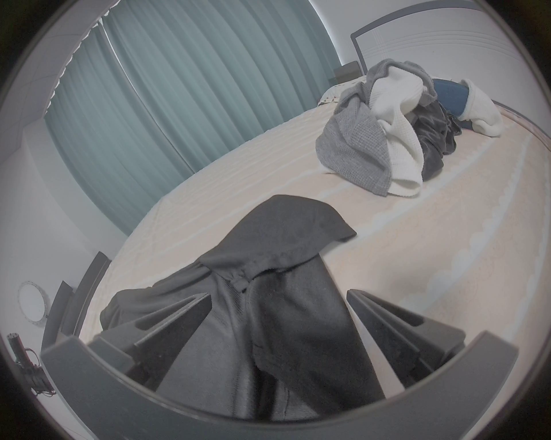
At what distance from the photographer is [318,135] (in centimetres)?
36.5

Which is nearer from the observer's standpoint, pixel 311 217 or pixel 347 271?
pixel 347 271

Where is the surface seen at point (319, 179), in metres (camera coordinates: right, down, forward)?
(0.068, -0.062, 0.216)

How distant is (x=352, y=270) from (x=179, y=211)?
0.535 meters

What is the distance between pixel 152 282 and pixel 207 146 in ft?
4.379

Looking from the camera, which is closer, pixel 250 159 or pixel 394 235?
pixel 394 235

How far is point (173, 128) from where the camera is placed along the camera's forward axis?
104.9cm

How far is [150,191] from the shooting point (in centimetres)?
137.4

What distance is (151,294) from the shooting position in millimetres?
170

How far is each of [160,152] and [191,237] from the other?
1.467 metres

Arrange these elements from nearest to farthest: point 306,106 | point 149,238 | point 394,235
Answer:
point 394,235
point 149,238
point 306,106

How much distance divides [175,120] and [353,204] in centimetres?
156.2

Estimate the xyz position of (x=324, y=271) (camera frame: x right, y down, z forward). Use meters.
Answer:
(0.041, 0.043, 0.116)

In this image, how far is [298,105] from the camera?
109.8cm

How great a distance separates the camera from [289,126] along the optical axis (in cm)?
69.2

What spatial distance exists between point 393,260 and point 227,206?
0.280m

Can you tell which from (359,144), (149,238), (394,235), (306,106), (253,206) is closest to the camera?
(394,235)

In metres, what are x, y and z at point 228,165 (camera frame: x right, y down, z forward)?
(-0.200, -0.236, 0.608)

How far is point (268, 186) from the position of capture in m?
0.274

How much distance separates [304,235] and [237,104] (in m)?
1.380

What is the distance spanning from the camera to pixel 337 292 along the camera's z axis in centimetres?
10.1

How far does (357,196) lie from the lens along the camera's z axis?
0.158 meters
